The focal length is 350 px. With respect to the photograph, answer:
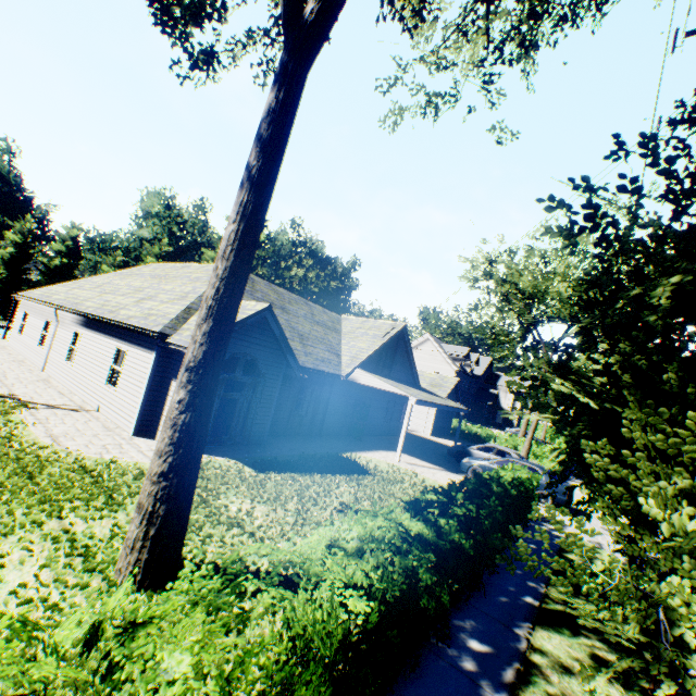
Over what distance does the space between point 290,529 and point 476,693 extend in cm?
434

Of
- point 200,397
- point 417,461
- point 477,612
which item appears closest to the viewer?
point 200,397

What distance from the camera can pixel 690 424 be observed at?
2.63 metres

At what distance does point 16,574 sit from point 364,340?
18.8m

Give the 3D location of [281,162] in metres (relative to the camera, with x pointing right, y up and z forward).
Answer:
(-1.06, 2.93, 5.49)

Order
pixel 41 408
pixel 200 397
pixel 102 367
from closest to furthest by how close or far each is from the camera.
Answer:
pixel 200 397, pixel 41 408, pixel 102 367

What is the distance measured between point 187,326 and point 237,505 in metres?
6.57

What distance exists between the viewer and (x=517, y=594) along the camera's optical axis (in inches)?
281

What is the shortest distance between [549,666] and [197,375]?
6.86 m

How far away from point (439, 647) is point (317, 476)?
271 inches

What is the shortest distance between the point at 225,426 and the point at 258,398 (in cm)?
156

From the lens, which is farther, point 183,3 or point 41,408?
point 41,408

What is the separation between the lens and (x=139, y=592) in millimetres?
4820

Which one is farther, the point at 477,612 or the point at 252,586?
the point at 477,612

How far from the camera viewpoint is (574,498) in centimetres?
1884

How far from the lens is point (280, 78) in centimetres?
528

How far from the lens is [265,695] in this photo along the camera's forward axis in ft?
11.4

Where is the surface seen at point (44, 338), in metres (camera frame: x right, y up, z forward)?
(-16.85, 0.51, 19.30)

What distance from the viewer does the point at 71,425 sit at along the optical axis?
10.8 meters

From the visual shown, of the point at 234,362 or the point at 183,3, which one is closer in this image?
the point at 183,3

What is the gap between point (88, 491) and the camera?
714cm

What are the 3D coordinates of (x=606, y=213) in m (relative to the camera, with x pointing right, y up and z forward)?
(2.74, 1.42, 3.69)

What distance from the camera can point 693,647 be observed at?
2412mm
